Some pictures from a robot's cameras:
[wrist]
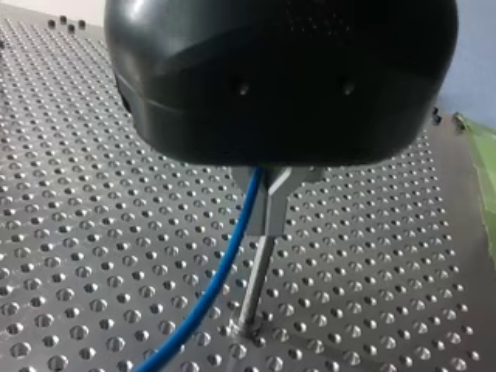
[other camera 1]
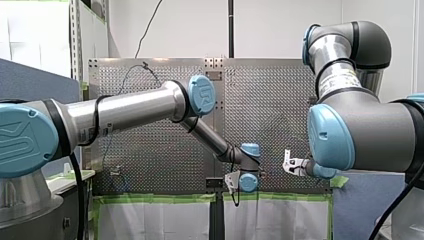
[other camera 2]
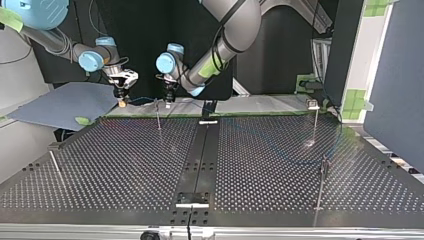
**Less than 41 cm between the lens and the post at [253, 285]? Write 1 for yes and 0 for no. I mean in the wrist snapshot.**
1

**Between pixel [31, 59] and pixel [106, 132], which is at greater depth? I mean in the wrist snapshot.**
pixel [31, 59]

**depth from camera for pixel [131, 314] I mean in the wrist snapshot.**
approx. 25.6 cm

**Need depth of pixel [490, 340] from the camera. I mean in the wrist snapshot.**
approx. 28.9 cm

